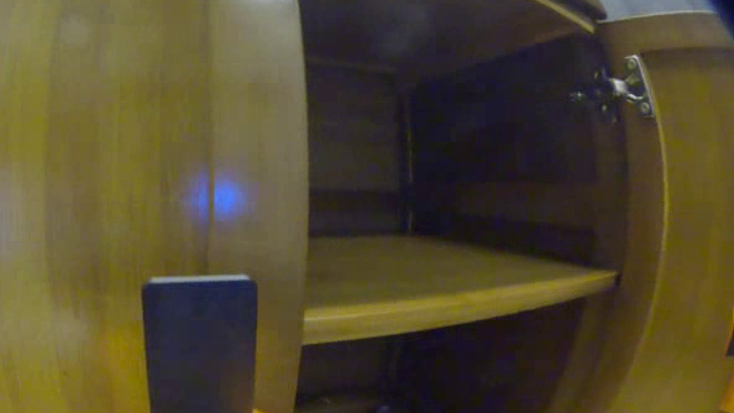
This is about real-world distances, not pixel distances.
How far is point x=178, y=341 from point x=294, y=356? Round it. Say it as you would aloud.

seven centimetres

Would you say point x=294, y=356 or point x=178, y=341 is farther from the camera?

point x=294, y=356

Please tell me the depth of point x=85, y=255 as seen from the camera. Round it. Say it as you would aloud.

twelve centimetres

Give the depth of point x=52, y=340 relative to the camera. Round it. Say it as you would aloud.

eleven centimetres

